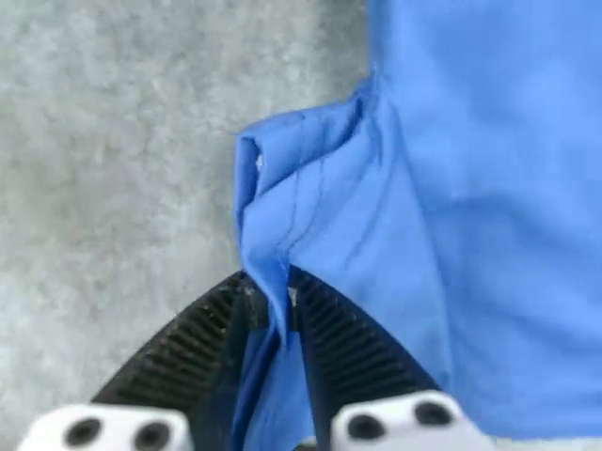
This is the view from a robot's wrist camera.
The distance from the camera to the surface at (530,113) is 4.8 inches.
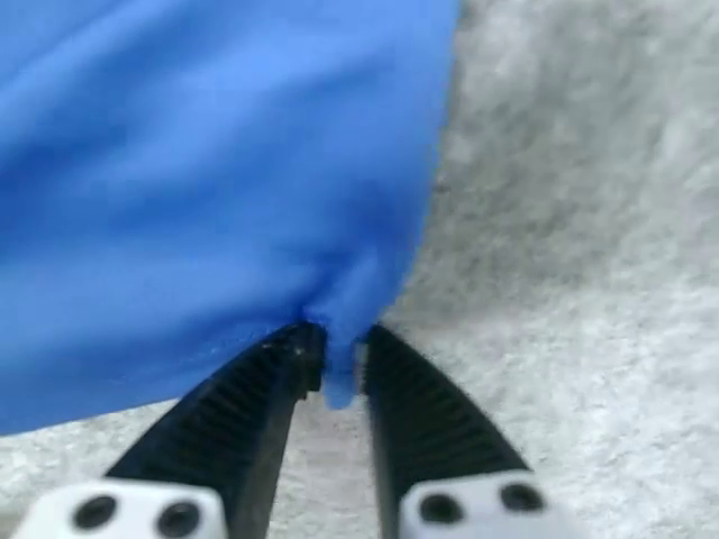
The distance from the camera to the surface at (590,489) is 7.3 inches.
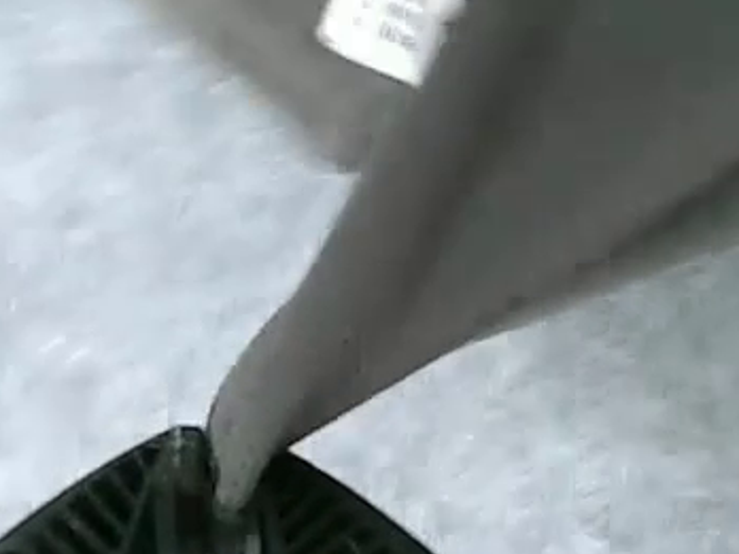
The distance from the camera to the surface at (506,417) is 9.0 inches.
